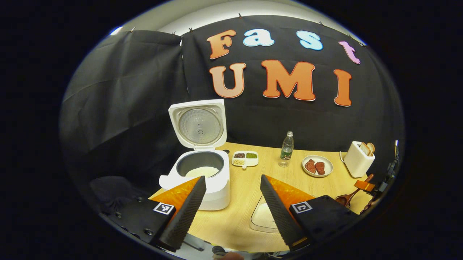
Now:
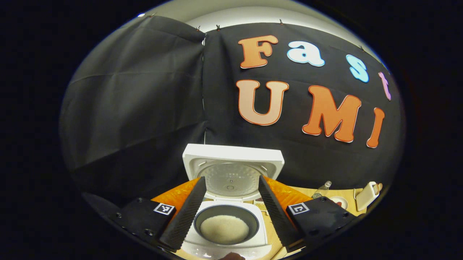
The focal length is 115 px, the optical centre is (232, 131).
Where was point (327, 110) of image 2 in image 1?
[281, 76]
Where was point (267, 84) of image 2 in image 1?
[230, 67]
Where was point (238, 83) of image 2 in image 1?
[210, 70]
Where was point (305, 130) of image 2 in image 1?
[265, 94]
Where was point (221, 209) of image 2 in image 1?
[198, 157]
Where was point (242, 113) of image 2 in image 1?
[217, 91]
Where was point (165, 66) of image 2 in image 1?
[154, 67]
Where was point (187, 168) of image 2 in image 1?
[173, 119]
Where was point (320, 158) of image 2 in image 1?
[287, 118]
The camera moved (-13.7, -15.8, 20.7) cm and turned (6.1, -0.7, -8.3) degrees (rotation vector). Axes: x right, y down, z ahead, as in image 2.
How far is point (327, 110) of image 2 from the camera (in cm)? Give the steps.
Same point in image 1: (281, 76)
Lens distortion: too large to triangulate
Estimated depth: about 46.6 cm
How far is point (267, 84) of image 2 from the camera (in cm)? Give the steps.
Same point in image 1: (230, 67)
Lens distortion: too large to triangulate
Estimated depth: about 61.7 cm
